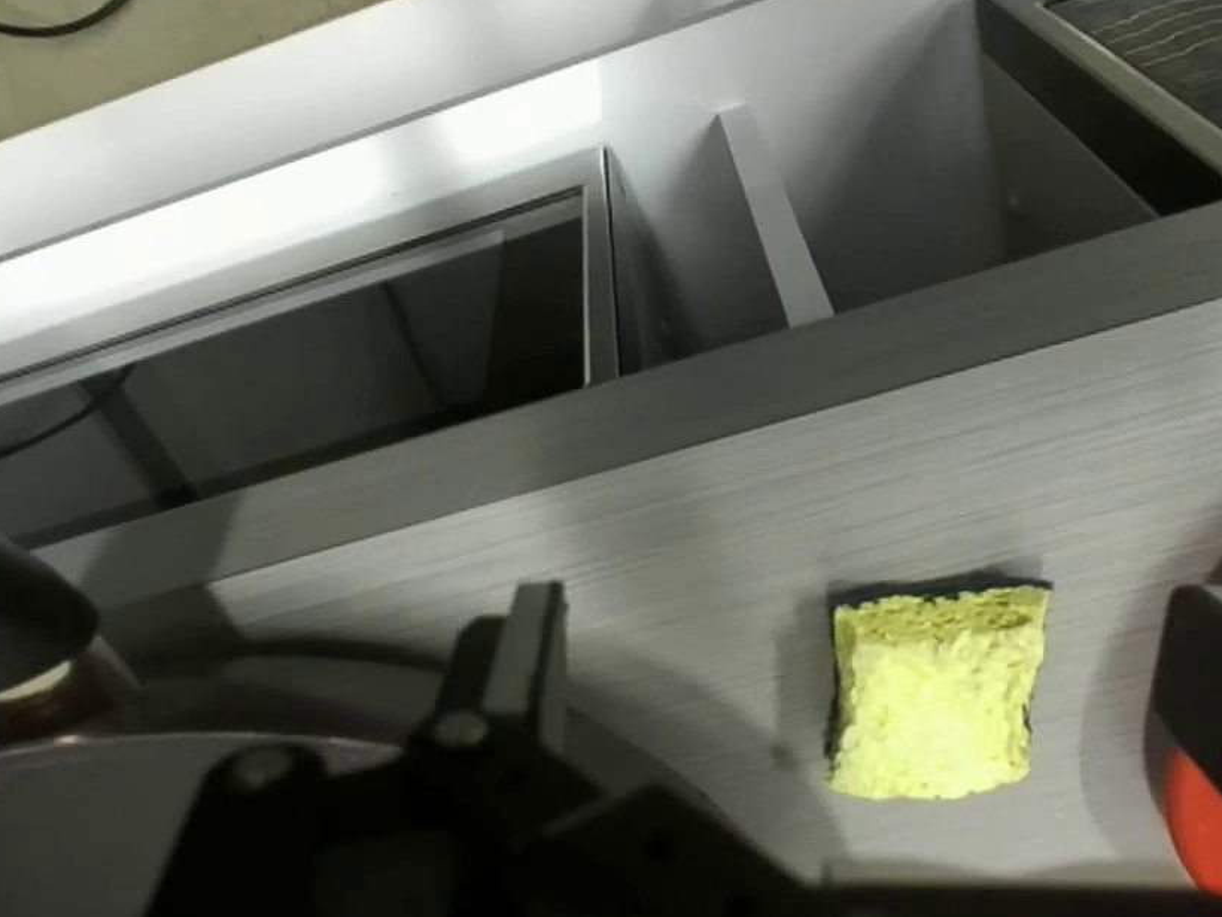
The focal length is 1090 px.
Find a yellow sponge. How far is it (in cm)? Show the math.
Pixel: (938, 655)
Endpoints: (837, 688), (1029, 693)
Size in the image = sqrt((1029 - 837)**2 + (693 - 688)**2) = 192 px
True size ~ 4.9 cm
Depth = focal length * true size / size in the image = 1090 * 4.9 / 192 = 27.8 cm
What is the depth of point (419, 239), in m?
0.59
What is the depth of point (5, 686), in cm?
21.5
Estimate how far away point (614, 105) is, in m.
0.62
